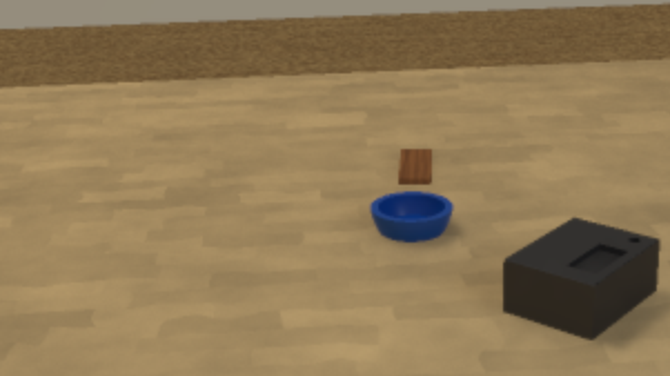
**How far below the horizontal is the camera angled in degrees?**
21°.

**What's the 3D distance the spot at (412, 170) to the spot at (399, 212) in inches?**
3.3in.

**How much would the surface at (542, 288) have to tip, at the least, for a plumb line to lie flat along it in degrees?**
0°.

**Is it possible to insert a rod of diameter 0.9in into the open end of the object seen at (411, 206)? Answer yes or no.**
Yes.

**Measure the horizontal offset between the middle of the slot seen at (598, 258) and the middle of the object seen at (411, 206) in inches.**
6.0in.

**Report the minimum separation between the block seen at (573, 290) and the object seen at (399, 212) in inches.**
3.3in.

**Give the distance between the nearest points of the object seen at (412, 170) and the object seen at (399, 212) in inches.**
2.2in.

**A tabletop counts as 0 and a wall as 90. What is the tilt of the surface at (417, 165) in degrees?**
0°.

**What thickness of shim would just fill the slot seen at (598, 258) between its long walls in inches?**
0.7in.

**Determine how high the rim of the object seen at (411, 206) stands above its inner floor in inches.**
0.5in.

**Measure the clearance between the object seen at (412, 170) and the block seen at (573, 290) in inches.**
6.3in.

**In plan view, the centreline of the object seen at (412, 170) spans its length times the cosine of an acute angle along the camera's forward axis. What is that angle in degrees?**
6°.

